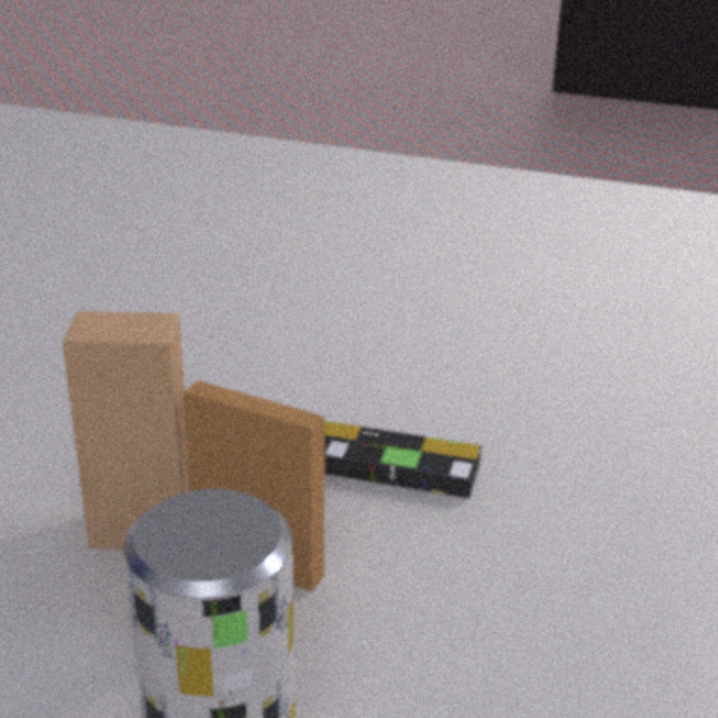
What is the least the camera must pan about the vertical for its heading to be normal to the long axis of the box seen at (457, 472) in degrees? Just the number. 15
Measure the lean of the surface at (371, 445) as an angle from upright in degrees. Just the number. 90
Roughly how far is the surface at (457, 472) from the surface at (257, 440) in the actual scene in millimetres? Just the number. 151
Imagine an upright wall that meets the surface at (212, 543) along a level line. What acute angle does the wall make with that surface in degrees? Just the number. 90
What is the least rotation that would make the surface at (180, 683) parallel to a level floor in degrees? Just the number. 90
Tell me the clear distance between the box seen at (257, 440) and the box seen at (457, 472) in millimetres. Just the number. 77
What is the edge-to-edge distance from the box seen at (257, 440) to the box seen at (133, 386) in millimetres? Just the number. 5
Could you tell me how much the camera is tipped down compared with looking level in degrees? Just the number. 30
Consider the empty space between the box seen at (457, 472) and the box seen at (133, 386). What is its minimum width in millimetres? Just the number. 67
